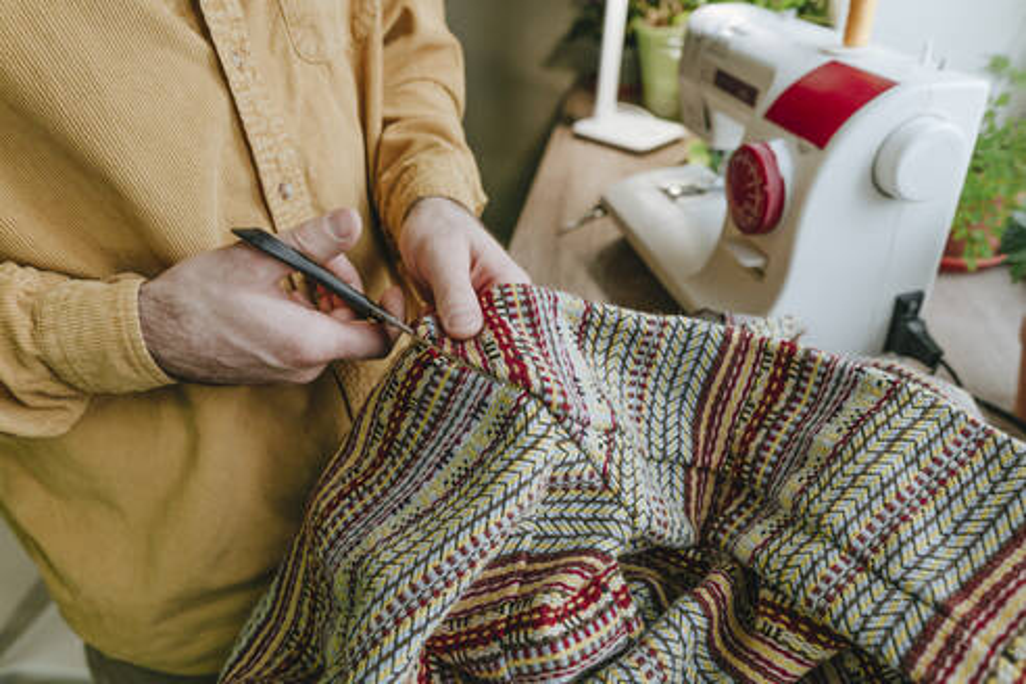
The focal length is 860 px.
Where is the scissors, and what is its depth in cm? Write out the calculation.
Pixel: (345, 292)
Edge pixels: (234, 228), (507, 382)
Size in pixels = sqrt((507 - 234)^2 + (382 - 228)^2) = 313 px
Physical size ≈ 16.7 cm
Distance from the camera = focal length * physical size / size in pixels = 860 * 16.7 / 313 = 45.9 cm
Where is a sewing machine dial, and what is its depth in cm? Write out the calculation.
Pixel: (755, 188)
Edge pixels: (753, 142), (758, 234)
Size in pixels = sqrt((758 - 753)^2 + (234 - 142)^2) = 92 px
Physical size ≈ 6.9 cm
Distance from the camera = focal length * physical size / size in pixels = 860 * 6.9 / 92 = 64.5 cm
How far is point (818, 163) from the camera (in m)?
0.618
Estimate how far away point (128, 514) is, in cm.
53.9
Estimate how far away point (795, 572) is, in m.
0.401
